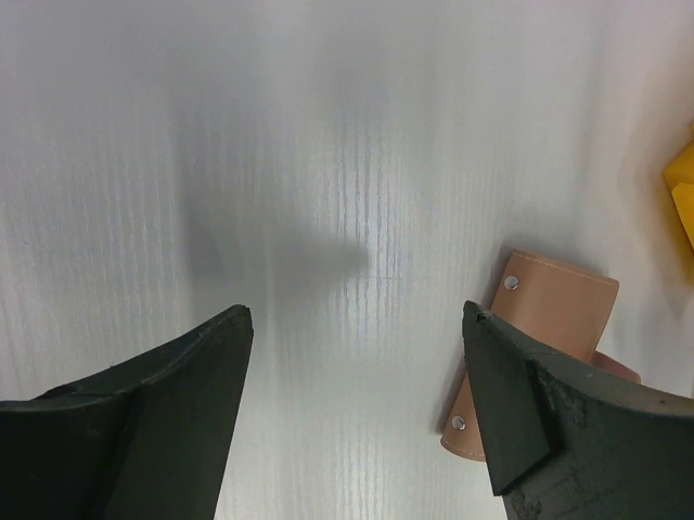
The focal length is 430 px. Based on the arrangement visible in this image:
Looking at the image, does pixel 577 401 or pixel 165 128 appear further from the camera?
pixel 165 128

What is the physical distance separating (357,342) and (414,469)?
84 millimetres

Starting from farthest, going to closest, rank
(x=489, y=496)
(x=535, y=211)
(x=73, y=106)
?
(x=489, y=496) > (x=535, y=211) > (x=73, y=106)

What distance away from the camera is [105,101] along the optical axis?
0.434 ft

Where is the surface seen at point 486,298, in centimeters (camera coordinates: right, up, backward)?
(6.6, -1.9, -20.9)

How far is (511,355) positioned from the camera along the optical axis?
0.099 m

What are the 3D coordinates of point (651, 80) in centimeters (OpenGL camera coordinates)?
(15.4, 9.3, -21.7)

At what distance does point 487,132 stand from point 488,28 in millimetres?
42

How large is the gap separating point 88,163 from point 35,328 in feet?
0.191

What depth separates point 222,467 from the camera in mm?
119

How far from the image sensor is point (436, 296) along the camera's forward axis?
0.197m

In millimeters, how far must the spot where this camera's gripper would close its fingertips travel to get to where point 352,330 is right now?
38

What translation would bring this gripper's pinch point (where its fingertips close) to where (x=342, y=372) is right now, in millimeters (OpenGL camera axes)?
(-6, -30, -38)

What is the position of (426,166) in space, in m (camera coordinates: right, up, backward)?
(0.031, 0.040, -0.180)

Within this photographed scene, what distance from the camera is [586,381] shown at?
3.11 inches

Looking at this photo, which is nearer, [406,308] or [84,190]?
[84,190]

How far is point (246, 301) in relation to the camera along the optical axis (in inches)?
6.47

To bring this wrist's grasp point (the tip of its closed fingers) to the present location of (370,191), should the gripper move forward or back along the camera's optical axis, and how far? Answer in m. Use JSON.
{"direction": "forward", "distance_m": 0.023}

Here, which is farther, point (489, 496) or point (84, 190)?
point (489, 496)

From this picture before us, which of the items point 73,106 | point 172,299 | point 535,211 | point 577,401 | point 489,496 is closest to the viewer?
point 577,401

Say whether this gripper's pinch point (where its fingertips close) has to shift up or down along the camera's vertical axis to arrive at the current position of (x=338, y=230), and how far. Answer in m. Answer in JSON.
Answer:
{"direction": "up", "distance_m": 0.031}

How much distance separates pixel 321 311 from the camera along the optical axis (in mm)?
177

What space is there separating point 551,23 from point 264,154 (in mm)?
142

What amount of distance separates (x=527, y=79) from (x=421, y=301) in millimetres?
111

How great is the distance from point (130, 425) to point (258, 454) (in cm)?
12.4

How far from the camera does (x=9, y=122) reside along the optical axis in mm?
125

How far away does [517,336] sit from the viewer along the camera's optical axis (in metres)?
0.110
